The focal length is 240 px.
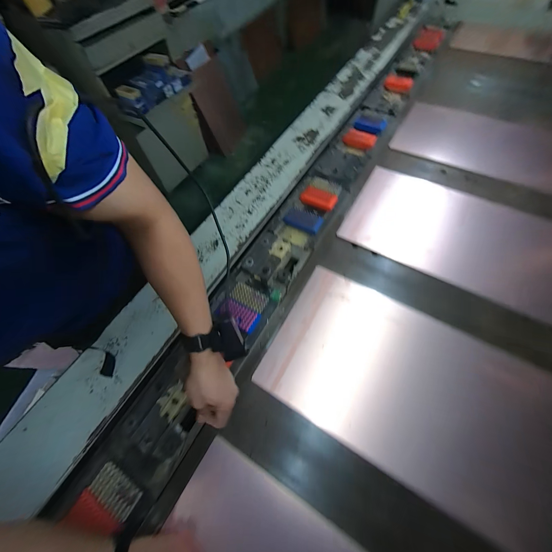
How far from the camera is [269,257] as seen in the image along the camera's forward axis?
0.706 metres

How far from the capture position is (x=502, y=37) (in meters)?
1.409

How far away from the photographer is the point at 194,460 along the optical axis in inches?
19.47

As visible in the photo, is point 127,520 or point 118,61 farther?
point 118,61

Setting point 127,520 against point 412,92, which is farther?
point 412,92

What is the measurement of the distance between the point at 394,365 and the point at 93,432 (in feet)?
2.170

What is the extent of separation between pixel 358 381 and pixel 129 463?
52.0cm

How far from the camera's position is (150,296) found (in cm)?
61.9

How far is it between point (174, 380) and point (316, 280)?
1.441 ft

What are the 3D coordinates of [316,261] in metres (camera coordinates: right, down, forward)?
(0.118, -0.044, 0.688)

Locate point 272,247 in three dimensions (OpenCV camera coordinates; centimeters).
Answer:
(-1.0, -8.5, 71.5)

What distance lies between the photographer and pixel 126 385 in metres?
0.517

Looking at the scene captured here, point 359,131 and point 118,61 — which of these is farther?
point 118,61

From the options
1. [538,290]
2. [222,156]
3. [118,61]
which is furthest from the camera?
[222,156]

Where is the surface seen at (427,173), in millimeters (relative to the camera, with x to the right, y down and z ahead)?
(533, -359, 827)

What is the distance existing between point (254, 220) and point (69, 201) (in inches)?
20.81

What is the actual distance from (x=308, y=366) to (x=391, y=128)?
96.6 cm

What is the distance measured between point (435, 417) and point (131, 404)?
2.181ft

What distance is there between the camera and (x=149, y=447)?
0.507 meters

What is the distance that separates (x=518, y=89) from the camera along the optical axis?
1.076 m

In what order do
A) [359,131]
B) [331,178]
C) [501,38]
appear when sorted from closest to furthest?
[331,178] < [359,131] < [501,38]

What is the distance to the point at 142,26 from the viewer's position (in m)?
1.266

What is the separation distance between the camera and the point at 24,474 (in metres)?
0.444
